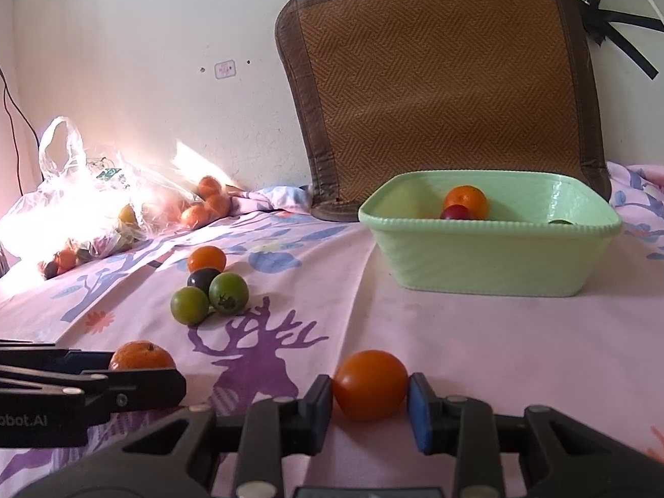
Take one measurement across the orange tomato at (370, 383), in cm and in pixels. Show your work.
True size ≈ 2.9 cm
Endpoints: (370, 350), (370, 422)
Size in pixels = 422 - 350 = 72 px
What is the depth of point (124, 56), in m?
0.438
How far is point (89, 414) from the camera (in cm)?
10.8
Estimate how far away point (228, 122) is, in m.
0.487
